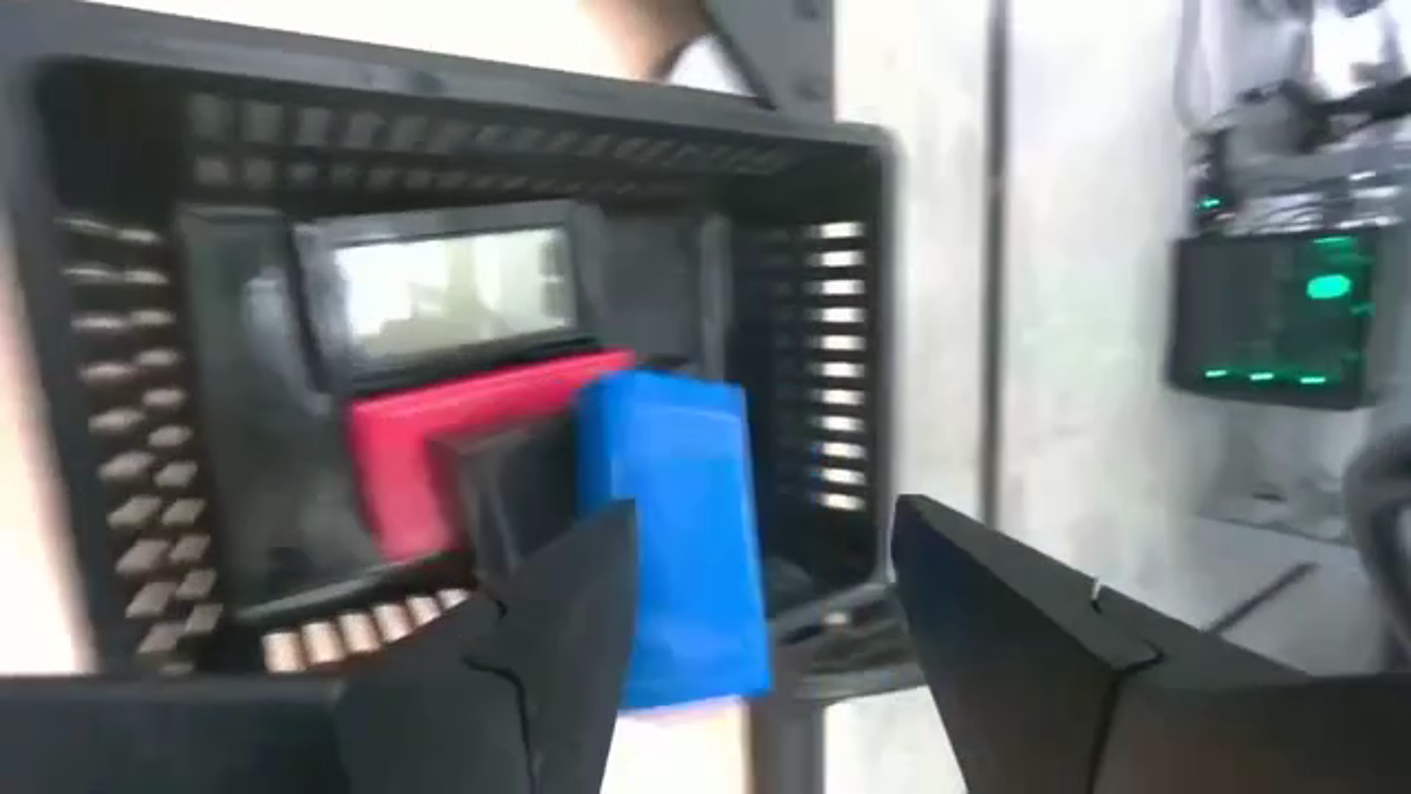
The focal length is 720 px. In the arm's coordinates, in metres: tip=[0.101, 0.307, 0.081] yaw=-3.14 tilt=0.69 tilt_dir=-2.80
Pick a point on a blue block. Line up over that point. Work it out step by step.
Blue block: pixel (671, 530)
Going straight down, the gripper lands at: (662, 488)
Offset right in the image ~ 0.000 m
Offset up in the image ~ -0.008 m
Image right, in the arm's axes = (cos(yaw), sin(yaw)) = (cos(-3.14), sin(-3.14)) = (-1.000, -0.002)
Image up, in the arm's axes = (-sin(yaw), cos(yaw)) = (0.002, -1.000)
Move = offset right * image right + offset up * image up = 0.000 * (-1.000, -0.002) + (-0.008) * (0.002, -1.000) = (0.000, 0.008) m
New position = tip + move = (0.101, 0.307) + (0.000, 0.008) = (0.101, 0.315) m
Distance to move = sqrt(0.000**2 + 0.008**2) = 0.008 m
Lined up already (within 0.02 m)? 0.008 < 0.02, so yes
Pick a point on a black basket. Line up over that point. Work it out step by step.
Black basket: pixel (133, 331)
Going straight down, the gripper lands at: (662, 488)
Offset right in the image ~ -0.077 m
Offset up in the image ~ 0.030 m
Image right, in the arm's axes = (cos(yaw), sin(yaw)) = (cos(-3.14), sin(-3.14)) = (-1.000, -0.002)
Image up, in the arm's axes = (-sin(yaw), cos(yaw)) = (0.002, -1.000)
Move = offset right * image right + offset up * image up = -0.077 * (-1.000, -0.002) + 0.030 * (0.002, -1.000) = (0.077, -0.030) m
New position = tip + move = (0.101, 0.307) + (0.077, -0.030) = (0.178, 0.277) m
Distance to move = sqrt(0.077**2 + (-0.030)**2) = 0.083 m
Lined up already (within 0.02 m)? 0.083 >= 0.02, so no
